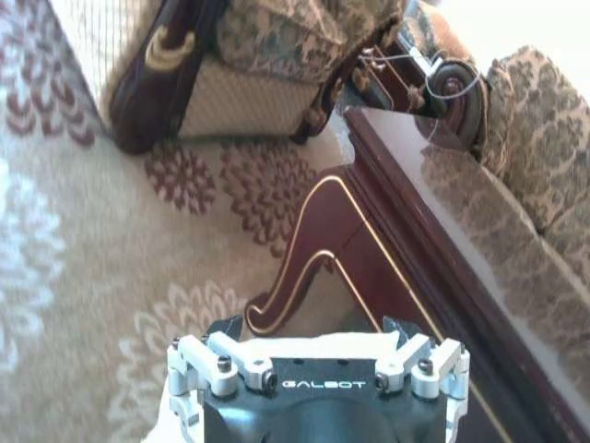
does the camera sit more than 12 in from the surface at (166,68) yes
depth from camera for the surface at (234,161)
Measure in inches. Estimated at 43.4 in.
Tell me if the surface at (296,103) is nearer to the camera than 60 in. yes
